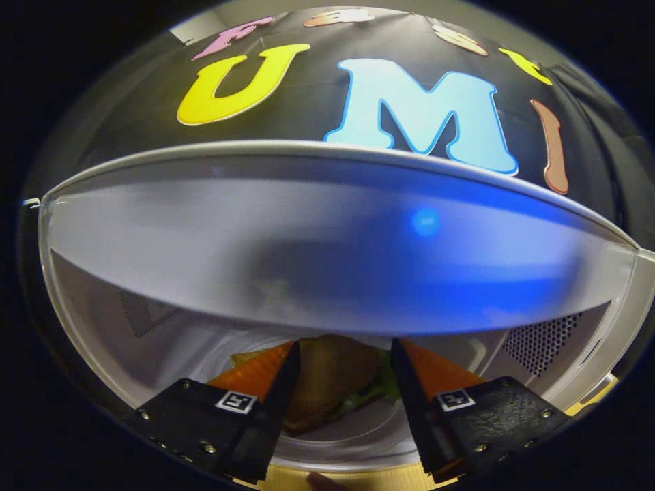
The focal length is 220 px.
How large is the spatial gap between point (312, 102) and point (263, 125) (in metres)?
0.095

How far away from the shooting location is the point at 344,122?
312 millimetres

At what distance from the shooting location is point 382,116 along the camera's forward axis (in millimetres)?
301

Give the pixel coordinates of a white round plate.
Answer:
[355, 436]

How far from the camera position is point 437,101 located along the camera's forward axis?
28.0cm

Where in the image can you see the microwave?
(341, 232)

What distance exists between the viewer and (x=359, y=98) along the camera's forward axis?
0.302 metres

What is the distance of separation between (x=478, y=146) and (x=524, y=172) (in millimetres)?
121

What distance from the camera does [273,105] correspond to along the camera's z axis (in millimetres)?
318

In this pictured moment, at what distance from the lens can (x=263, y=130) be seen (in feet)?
1.073

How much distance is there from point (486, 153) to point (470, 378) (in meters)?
0.386

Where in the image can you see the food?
[331, 382]

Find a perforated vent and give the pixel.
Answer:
(539, 344)

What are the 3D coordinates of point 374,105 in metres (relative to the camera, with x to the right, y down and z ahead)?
(0.071, -0.272, 0.300)

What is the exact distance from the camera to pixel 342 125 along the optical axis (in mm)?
313

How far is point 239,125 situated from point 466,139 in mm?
396

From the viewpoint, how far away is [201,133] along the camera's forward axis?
1.096 ft

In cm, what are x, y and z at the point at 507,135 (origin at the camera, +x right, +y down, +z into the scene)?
(33.2, -25.0, 26.8)
